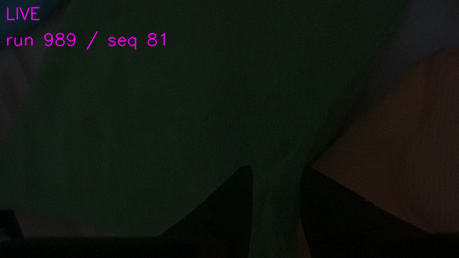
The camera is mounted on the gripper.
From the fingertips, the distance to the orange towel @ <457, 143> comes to three inches.
